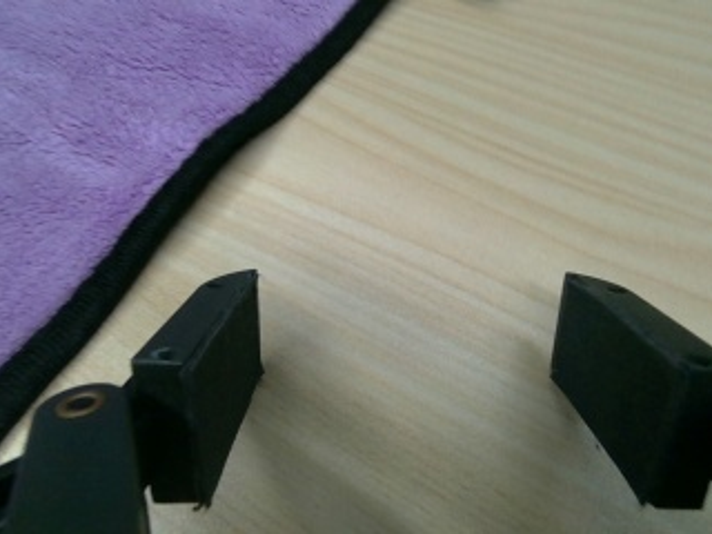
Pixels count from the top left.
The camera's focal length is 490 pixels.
sensor-to-cloth seen at (x=32, y=134) distance = 144 mm
distance from camera to pixel (x=105, y=30) = 164 mm
estimated 3D distance, pixel (x=635, y=303) to the cloth seen at (x=32, y=134) = 163 mm
point-to-point distance pixel (x=701, y=359)–pixel (x=601, y=325) = 16 mm
real distance pixel (x=617, y=45) to pixel (x=265, y=63) = 121 mm
camera depth of pixel (x=323, y=361) = 108 mm
pixel (x=265, y=63) observed depth = 159 mm
farther target (pixel (x=701, y=359), pixel (x=617, y=45)) = pixel (x=617, y=45)
